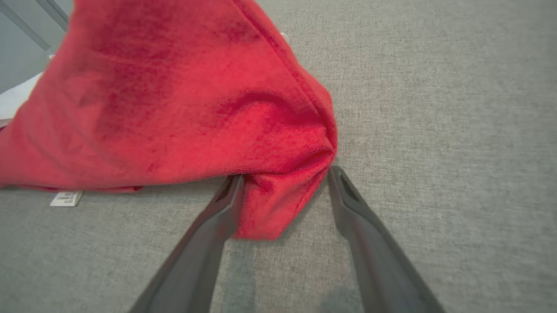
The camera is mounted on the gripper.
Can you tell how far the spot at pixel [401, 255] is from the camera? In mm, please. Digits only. 62
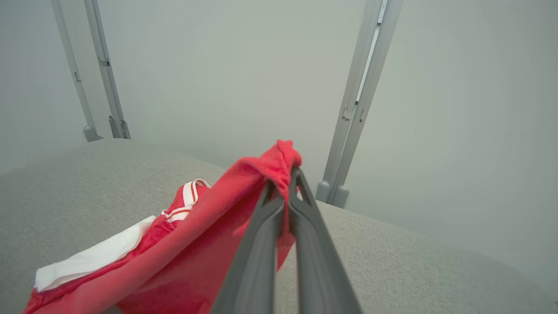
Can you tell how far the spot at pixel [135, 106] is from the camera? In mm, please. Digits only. 944
